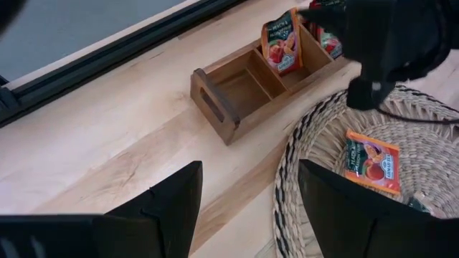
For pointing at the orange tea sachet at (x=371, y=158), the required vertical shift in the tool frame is down.
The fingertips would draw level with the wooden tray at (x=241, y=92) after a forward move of 191 mm.
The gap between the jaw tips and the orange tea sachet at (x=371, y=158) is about 242 mm.
